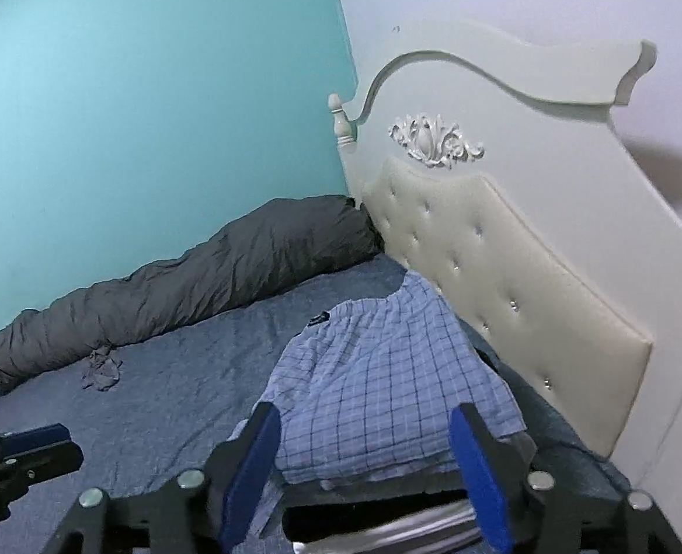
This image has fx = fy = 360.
The point at (388, 39) sits 608 millimetres from the camera.
In this image, the depth of the point at (176, 152) is roughly 1202 millimetres.
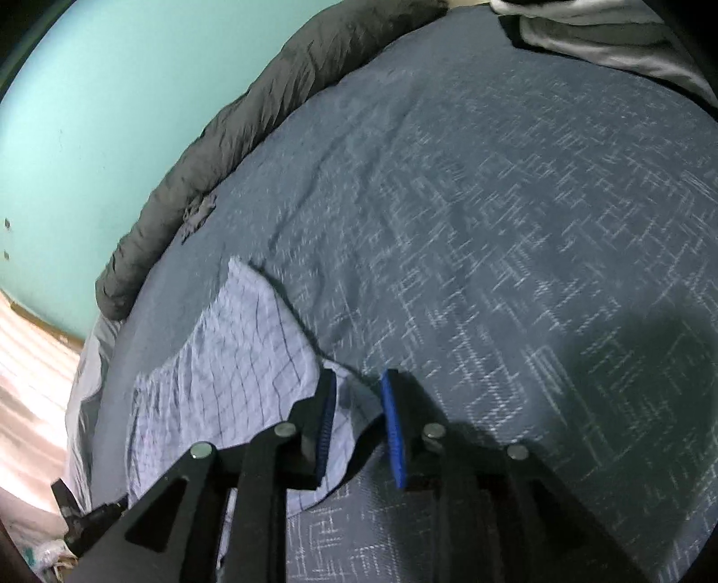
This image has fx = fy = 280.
The point at (254, 511) sits 44 millimetres from the camera.
In this image, the depth of the point at (372, 504) is roughly 95 millimetres.
